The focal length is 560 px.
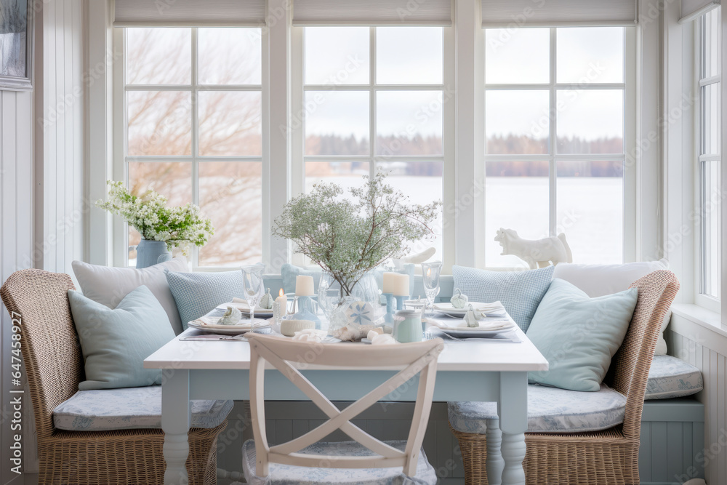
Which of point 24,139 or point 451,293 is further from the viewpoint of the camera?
point 451,293

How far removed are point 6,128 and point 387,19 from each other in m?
1.86

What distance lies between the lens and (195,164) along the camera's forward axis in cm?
308

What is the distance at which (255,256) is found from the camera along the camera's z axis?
3094mm

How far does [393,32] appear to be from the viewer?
304 cm

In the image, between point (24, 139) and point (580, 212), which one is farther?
point (580, 212)

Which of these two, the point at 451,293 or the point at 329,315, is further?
the point at 451,293

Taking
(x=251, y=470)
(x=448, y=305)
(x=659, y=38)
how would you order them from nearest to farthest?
(x=251, y=470)
(x=448, y=305)
(x=659, y=38)

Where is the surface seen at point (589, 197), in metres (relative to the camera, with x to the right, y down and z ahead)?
(1.23, -0.24, 3.05)

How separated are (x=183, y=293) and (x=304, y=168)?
981 millimetres

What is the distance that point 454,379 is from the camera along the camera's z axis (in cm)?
154

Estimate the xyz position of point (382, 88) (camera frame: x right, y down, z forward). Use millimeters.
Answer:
(101, -836, 3047)

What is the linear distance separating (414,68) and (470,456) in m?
2.02

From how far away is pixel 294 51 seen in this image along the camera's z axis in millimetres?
3047

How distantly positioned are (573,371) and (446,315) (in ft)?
1.68

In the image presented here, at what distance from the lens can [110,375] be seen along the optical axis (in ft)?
6.93

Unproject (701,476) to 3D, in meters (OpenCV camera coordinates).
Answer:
(1.42, 0.98, 2.36)

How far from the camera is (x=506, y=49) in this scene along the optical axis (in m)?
3.03

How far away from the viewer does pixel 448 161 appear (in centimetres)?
307

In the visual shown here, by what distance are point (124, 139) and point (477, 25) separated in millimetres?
1999

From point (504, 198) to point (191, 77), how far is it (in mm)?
1832

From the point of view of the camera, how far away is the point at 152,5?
9.77 ft

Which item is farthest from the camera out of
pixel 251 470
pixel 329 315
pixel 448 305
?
pixel 448 305
